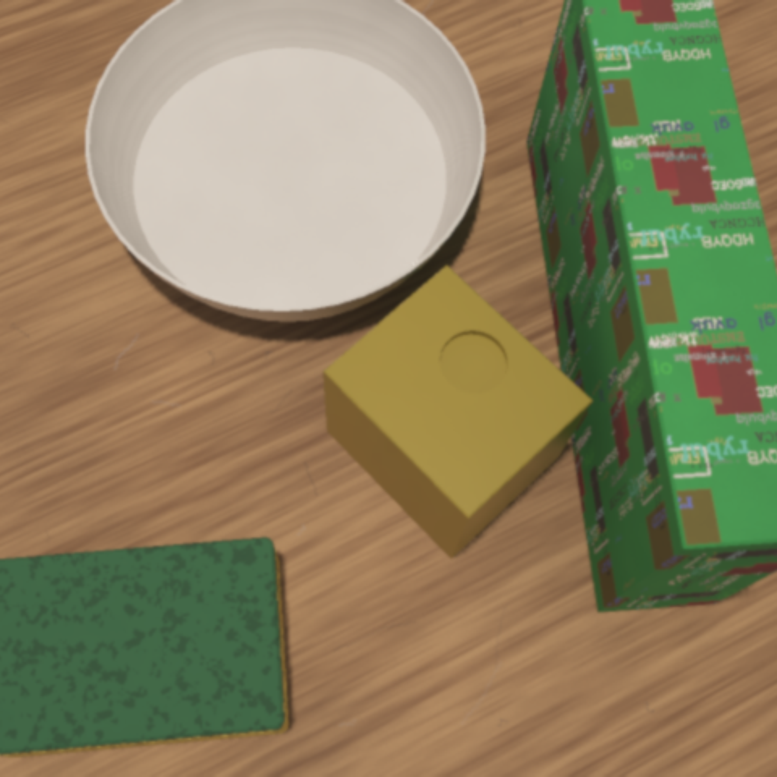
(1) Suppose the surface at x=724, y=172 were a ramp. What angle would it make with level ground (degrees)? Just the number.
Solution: 0
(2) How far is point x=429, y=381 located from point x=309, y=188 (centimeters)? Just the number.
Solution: 12.3
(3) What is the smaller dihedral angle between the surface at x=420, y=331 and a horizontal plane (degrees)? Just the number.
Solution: 0
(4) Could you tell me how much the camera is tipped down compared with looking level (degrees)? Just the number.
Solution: 69
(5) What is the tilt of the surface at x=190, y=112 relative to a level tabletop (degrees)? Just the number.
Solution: 0
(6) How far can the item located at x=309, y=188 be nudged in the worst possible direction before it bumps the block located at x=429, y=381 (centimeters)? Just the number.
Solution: 1.4
